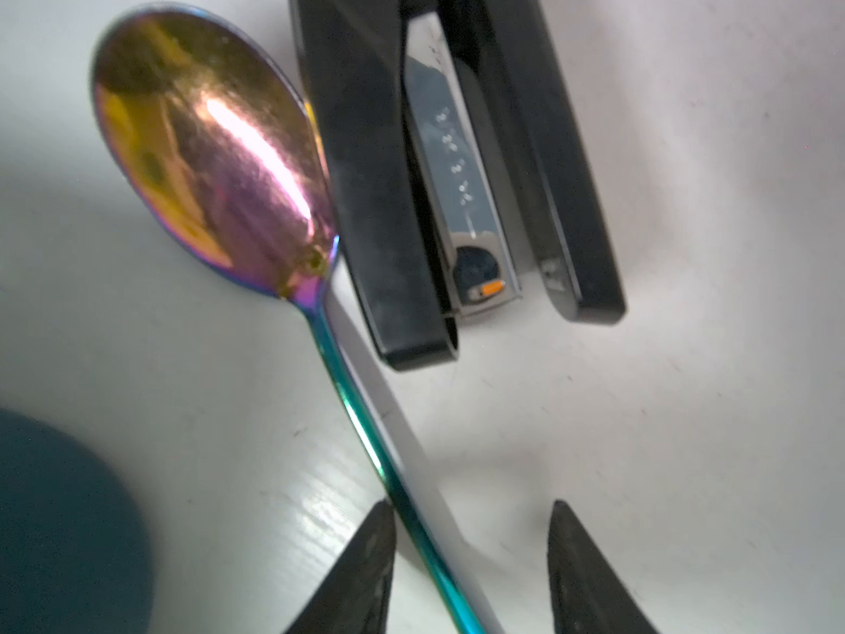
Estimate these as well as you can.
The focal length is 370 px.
1. Which half of the photo should I crop off to remove the rainbow-coloured spoon located at (204, 122), left or right?
left
2. A person stands in front of the camera, facing it. Which of their hands, left or right, is farther from the rainbow-coloured spoon located at (204, 122)?
left
